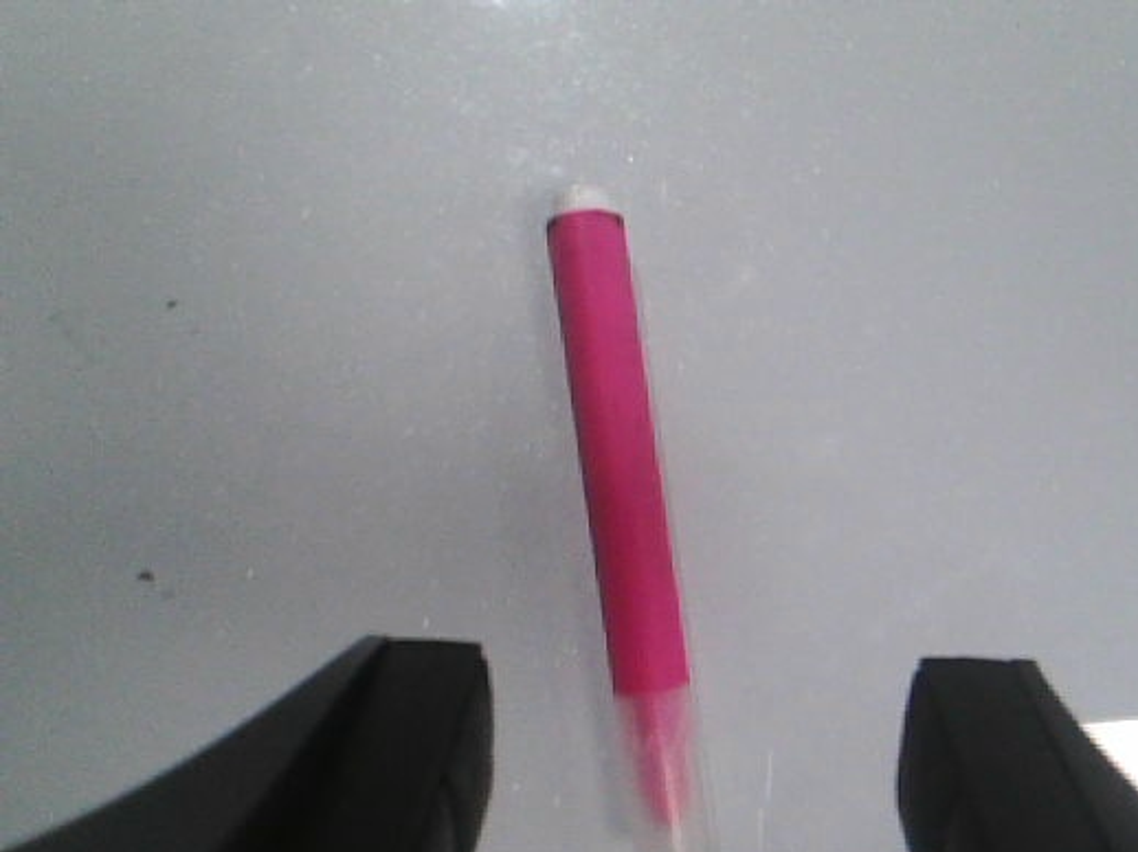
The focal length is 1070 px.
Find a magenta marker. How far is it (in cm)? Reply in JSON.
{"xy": [642, 609], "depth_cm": 21.0}
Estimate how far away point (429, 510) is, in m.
0.223
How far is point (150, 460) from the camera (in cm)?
22.4
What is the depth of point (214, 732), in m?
0.220
